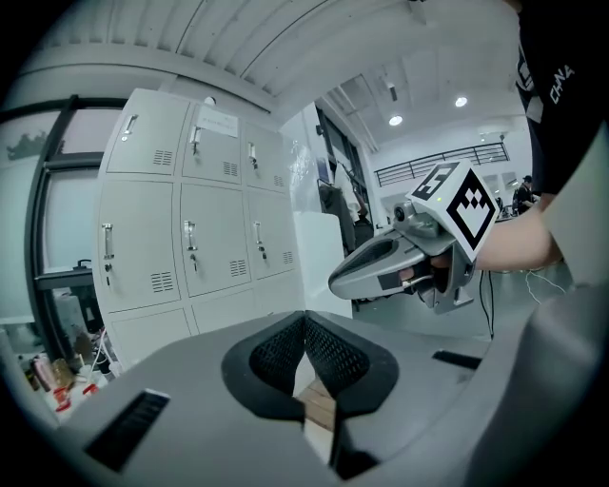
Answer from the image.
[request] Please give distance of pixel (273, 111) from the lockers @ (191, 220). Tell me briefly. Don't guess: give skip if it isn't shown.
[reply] Estimated: 6 feet.
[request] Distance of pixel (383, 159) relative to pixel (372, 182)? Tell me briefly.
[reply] Just about 5 feet.
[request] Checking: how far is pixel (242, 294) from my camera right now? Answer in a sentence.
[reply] I'd say 2 feet.
